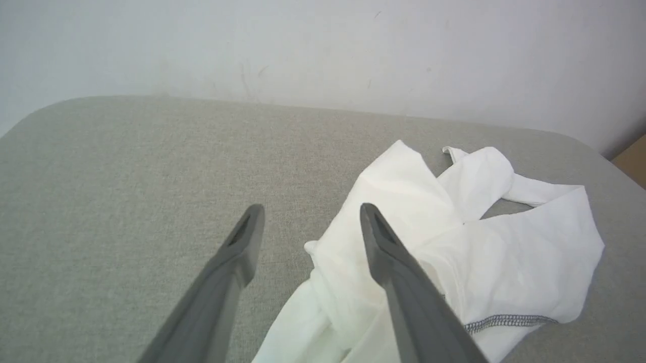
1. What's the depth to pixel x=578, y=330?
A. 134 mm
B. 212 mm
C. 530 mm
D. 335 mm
B
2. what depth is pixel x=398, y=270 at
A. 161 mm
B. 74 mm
B
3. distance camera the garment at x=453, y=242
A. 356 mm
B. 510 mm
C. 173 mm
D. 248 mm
C
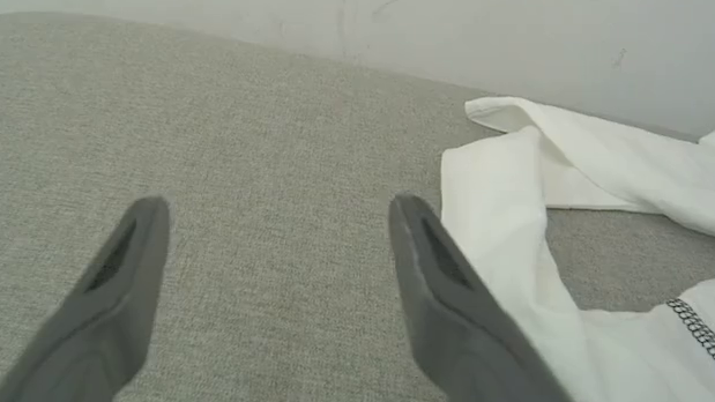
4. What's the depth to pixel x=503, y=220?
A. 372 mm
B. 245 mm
B
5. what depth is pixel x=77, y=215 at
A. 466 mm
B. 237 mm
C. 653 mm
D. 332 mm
B
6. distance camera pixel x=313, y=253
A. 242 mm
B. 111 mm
A
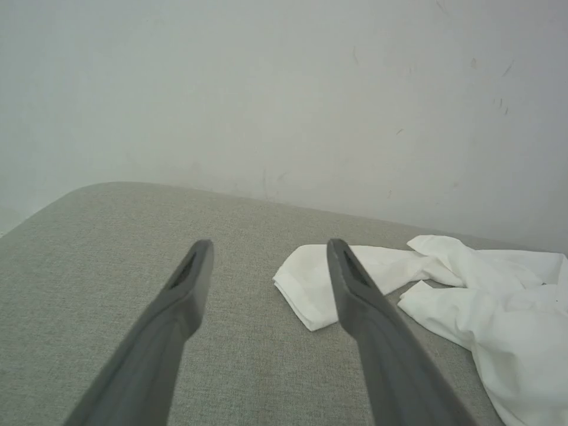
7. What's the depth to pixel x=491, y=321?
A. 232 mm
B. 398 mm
A
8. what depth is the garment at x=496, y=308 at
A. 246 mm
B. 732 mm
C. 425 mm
A
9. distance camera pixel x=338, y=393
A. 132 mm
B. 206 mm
B
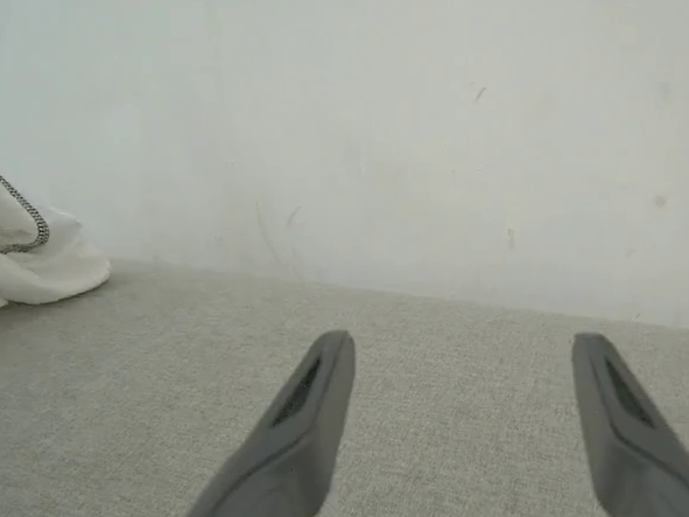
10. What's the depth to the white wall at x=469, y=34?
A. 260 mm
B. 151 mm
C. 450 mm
C
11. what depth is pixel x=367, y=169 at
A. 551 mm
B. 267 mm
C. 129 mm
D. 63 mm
A
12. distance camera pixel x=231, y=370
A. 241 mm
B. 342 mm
B
